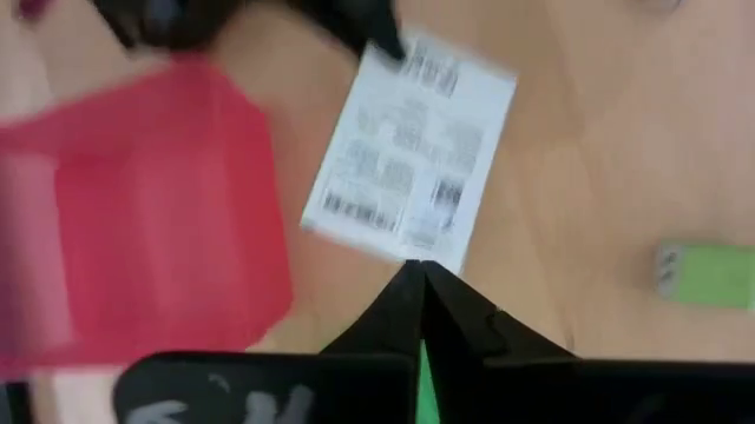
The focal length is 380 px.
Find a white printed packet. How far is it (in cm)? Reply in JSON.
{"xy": [399, 183], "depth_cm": 19.0}
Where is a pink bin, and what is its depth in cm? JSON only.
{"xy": [145, 269], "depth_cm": 32.4}
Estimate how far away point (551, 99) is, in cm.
23.7
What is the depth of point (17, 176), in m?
0.328
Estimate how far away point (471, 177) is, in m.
0.201
